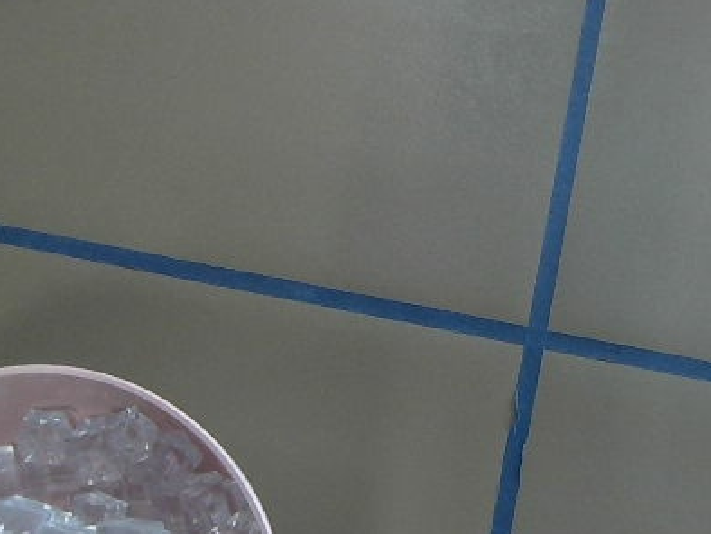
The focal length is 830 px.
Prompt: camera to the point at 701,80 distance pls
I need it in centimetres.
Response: 43.8 cm

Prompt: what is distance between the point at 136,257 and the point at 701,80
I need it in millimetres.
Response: 316 mm

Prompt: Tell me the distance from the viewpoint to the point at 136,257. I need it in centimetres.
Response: 44.9 cm

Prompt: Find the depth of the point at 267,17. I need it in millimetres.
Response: 466 mm

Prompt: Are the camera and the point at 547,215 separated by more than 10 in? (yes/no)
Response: yes

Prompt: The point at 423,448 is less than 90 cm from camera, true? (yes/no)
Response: yes

